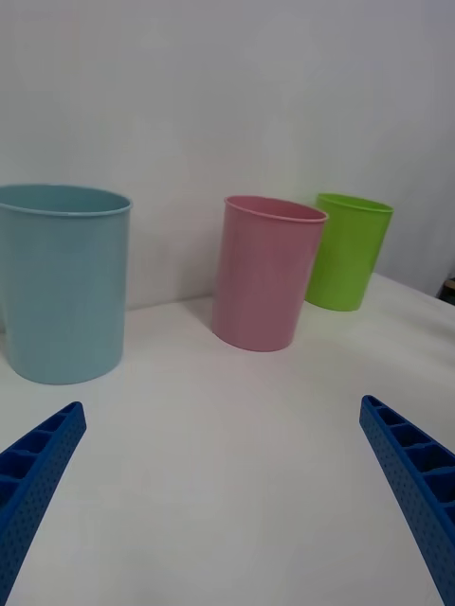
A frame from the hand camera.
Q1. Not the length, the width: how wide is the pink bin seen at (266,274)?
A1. 13.3 centimeters

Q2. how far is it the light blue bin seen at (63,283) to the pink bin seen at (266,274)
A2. 25.8 centimeters

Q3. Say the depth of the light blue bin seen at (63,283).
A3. 38.9 centimeters

